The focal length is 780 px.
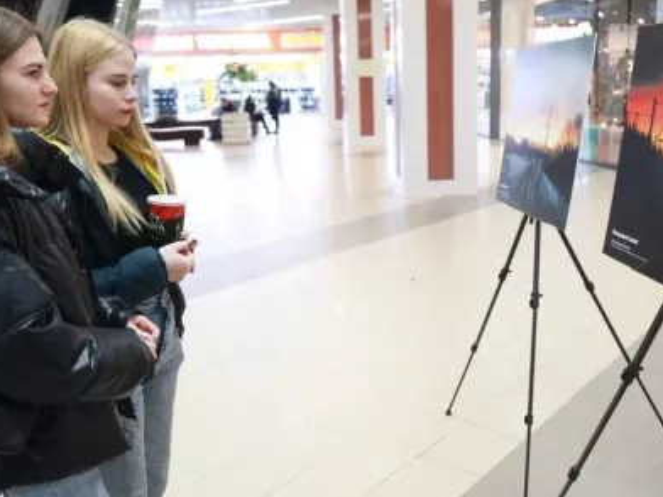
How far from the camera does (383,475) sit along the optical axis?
9.10 ft

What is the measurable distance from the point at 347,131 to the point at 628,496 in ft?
43.0

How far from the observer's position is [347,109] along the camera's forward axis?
15.5 metres

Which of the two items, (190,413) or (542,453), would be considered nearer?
(542,453)

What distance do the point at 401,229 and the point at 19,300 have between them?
6.26 meters

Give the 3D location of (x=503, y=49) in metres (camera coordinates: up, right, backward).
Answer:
(3.88, 3.36, -15.11)

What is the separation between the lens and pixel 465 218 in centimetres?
767

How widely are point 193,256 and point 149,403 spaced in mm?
387

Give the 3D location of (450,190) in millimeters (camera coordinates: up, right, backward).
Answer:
(698, 1428, -9264)

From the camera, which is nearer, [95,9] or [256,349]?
[256,349]

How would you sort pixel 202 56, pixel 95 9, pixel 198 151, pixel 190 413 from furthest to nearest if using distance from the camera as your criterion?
pixel 202 56
pixel 198 151
pixel 95 9
pixel 190 413

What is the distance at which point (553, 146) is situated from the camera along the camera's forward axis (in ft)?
8.27

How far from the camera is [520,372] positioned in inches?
145

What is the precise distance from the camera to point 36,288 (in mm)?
1155

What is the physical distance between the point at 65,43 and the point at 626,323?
3.60 meters

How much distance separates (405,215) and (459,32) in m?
2.48

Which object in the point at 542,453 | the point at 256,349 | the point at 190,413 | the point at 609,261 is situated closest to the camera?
the point at 542,453

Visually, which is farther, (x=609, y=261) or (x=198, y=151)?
(x=198, y=151)

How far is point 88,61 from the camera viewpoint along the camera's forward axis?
1.71 meters

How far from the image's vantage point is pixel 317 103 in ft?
121

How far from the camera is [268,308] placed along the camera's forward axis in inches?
193

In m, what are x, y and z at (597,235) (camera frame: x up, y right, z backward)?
(0.11, 2.31, -6.65)

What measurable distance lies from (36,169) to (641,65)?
1.42m
